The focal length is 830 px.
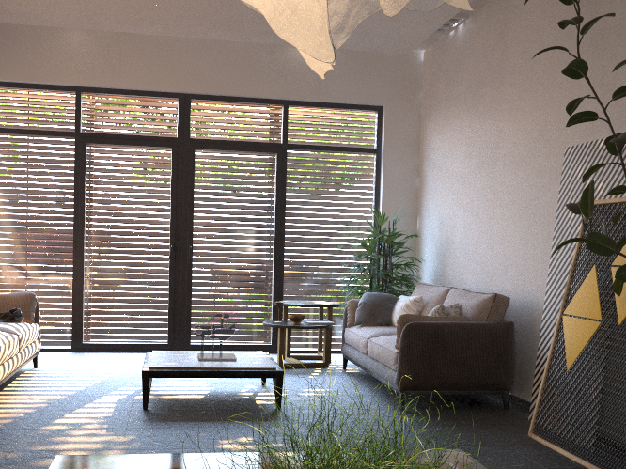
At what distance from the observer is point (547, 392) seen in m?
5.45

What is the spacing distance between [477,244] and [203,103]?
3631 millimetres

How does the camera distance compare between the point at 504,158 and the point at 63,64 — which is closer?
the point at 504,158

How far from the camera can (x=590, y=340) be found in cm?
509

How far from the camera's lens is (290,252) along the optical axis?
9.70 meters

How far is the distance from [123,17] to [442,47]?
334 cm

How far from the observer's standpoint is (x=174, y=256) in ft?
30.8

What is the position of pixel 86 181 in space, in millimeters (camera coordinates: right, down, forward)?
(-2501, -577, 9333)

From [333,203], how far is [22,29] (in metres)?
3.85

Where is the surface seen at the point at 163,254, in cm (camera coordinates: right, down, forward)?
(-169, 23, 946)

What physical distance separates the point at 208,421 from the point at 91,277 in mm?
4083

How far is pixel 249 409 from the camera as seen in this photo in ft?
20.3

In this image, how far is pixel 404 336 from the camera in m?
6.28

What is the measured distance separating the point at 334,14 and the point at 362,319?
678 cm

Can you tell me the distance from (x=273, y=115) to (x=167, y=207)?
63.4 inches

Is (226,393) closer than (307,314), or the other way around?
(226,393)

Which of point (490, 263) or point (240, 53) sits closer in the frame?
point (490, 263)

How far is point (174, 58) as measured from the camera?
9.34 m

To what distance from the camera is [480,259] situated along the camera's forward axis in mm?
7707

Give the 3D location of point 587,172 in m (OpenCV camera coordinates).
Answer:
(1.39, -0.31, 4.21)

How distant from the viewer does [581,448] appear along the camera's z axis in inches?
191

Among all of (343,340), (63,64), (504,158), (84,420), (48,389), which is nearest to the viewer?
(84,420)

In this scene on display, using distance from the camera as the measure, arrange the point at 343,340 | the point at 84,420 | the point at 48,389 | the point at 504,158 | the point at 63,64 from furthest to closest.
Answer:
the point at 63,64 → the point at 343,340 → the point at 504,158 → the point at 48,389 → the point at 84,420
